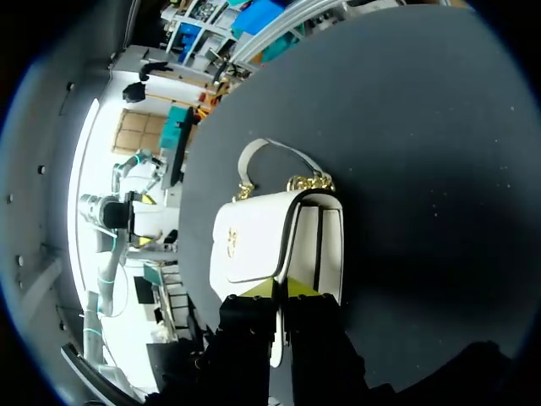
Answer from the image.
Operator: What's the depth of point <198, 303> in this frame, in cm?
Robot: Somewhere near 46.9 centimetres.
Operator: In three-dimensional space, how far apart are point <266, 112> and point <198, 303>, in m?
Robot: Around 0.554 metres.
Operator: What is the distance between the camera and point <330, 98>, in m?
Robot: Maybe 0.183 metres.
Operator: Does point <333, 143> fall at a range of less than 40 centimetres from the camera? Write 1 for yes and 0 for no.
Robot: 1
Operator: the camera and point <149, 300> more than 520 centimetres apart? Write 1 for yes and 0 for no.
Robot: 0
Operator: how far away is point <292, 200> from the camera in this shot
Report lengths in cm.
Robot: It's 12.1 centimetres away.
